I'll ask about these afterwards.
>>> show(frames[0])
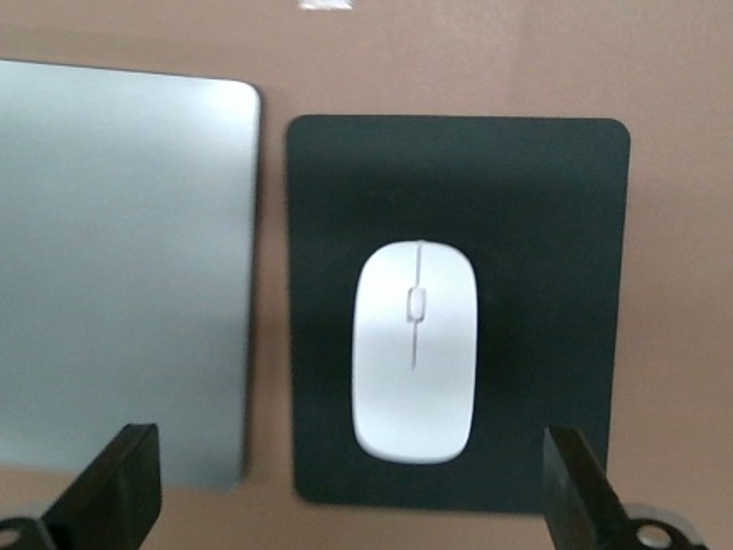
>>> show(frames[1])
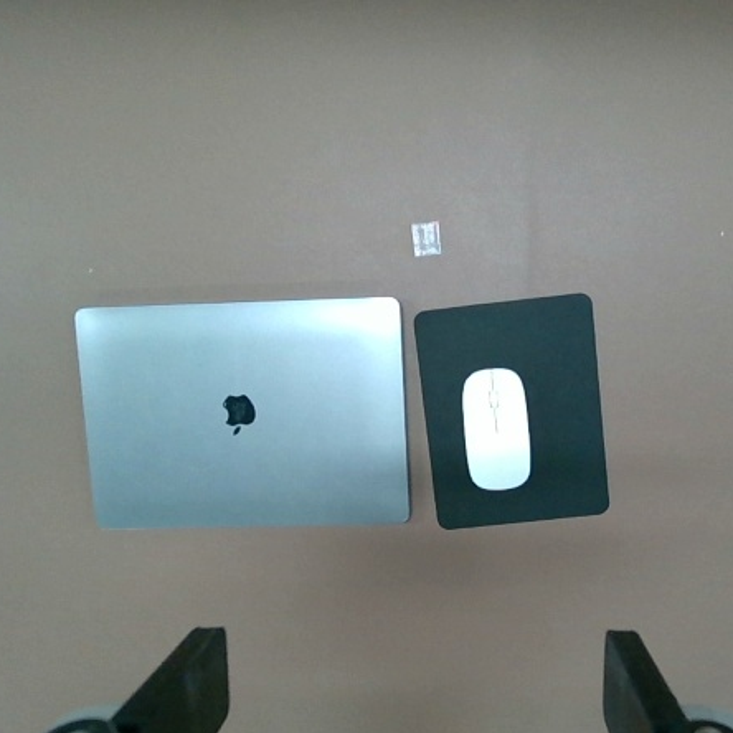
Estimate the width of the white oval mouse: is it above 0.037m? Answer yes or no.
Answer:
yes
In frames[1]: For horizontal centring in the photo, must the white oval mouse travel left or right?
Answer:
left
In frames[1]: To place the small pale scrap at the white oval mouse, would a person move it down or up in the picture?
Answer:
down
